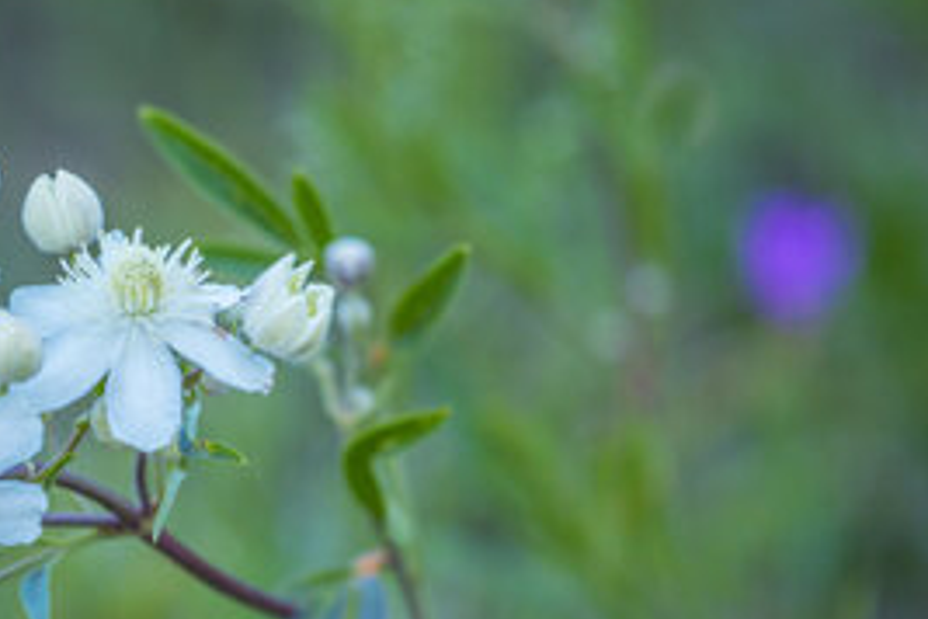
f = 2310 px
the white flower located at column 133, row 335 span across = 2.2 centimetres
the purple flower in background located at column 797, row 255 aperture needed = 1.9 centimetres
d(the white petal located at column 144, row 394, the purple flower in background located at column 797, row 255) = 21.3 centimetres
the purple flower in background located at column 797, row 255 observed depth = 37.4 centimetres
